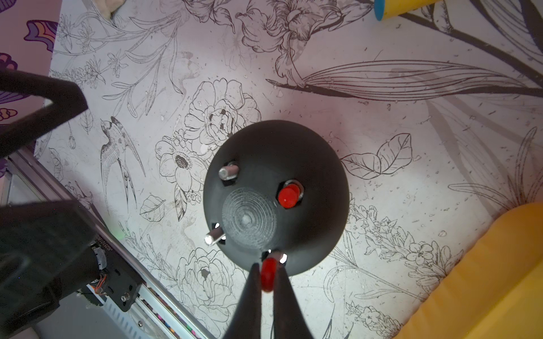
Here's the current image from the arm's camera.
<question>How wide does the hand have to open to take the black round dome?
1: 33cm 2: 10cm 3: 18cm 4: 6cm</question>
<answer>2: 10cm</answer>
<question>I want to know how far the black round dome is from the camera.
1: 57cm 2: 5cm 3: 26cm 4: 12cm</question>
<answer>4: 12cm</answer>
